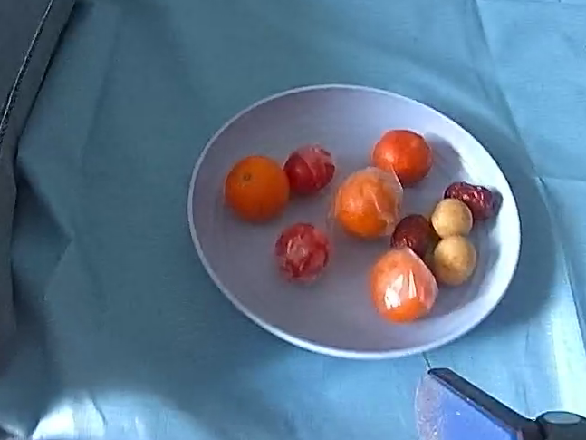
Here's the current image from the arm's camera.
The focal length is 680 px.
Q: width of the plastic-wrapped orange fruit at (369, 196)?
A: roughly 3.9 centimetres
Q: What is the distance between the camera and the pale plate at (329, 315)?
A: roughly 35.2 centimetres
